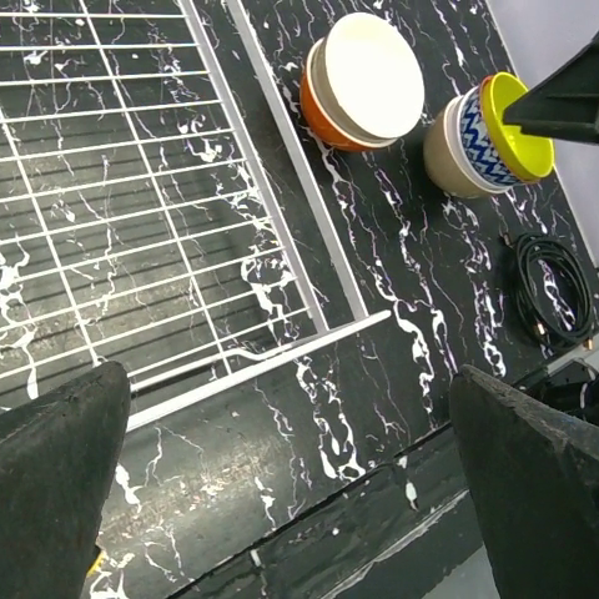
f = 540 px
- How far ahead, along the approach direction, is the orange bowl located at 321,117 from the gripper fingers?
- 14.2 inches.
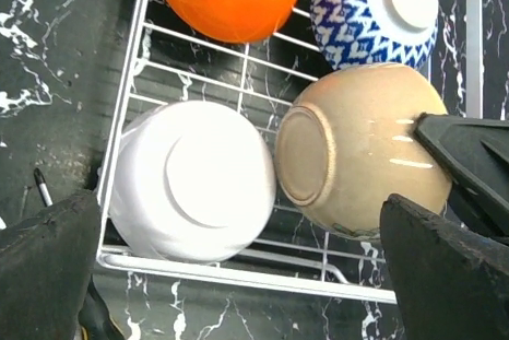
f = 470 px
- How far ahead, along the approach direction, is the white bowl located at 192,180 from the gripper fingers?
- 2.8 inches.
